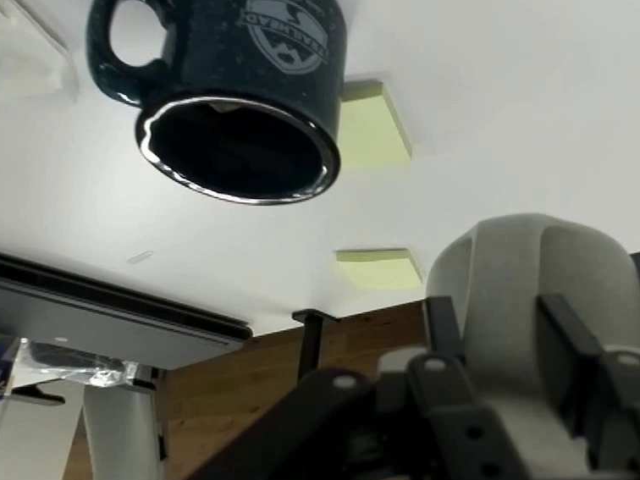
Input: Is the point at 576,149 nearer the camera than the dark mug @ 248,46 is?
Output: No
Input: How far off is the point at 284,7 from whoever took this picture?
Output: 30.7 cm
Input: depth of the point at 165,248
Output: 68.3 cm
